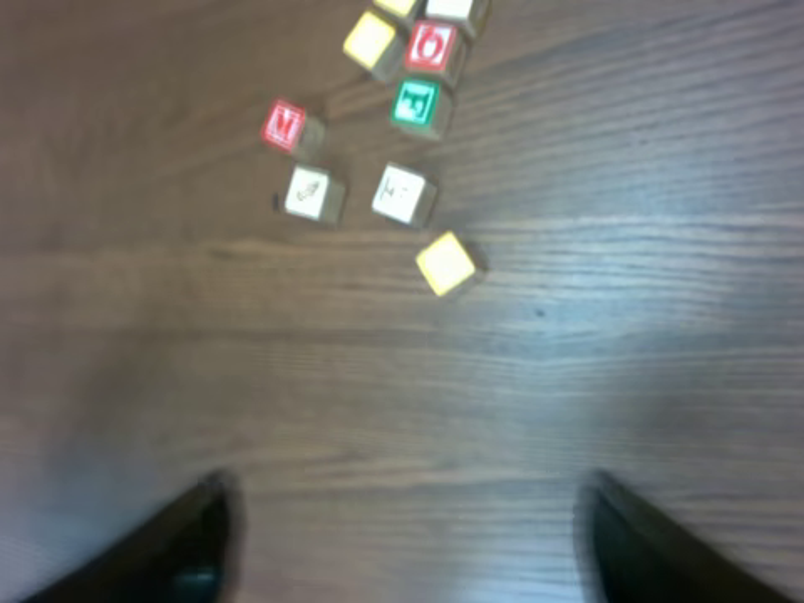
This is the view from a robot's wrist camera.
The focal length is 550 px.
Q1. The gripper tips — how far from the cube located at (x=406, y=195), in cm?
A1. 28 cm

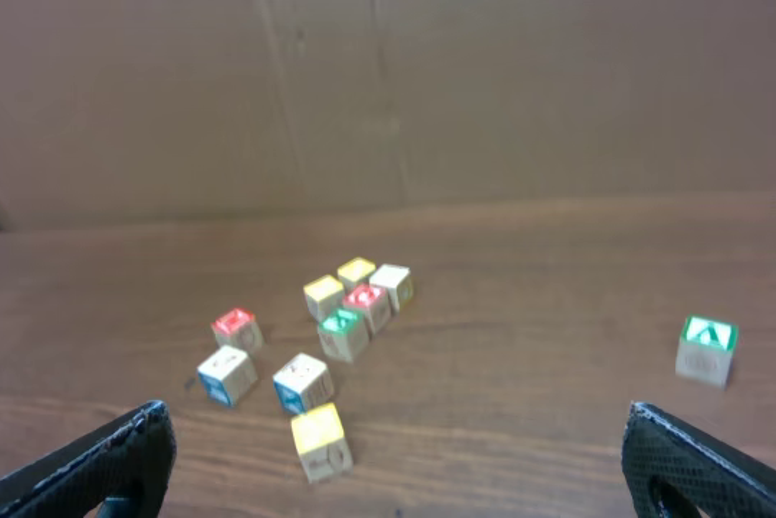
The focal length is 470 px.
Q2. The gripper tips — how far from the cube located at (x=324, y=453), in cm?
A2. 21 cm

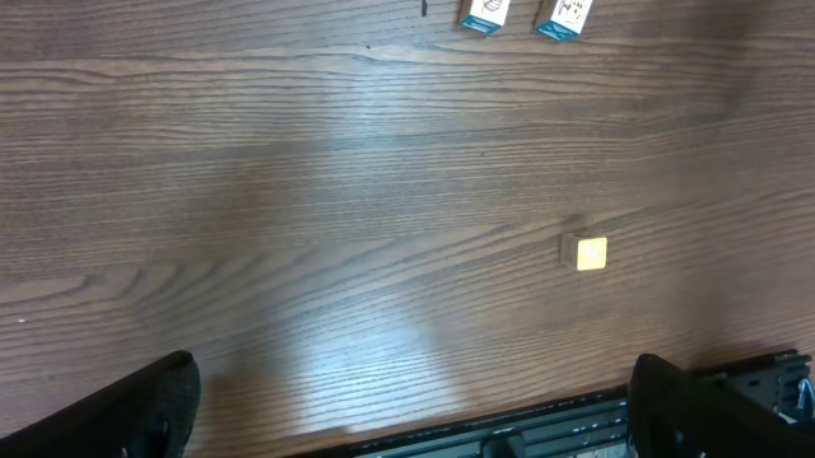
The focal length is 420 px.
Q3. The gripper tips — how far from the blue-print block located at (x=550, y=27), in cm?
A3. 35 cm

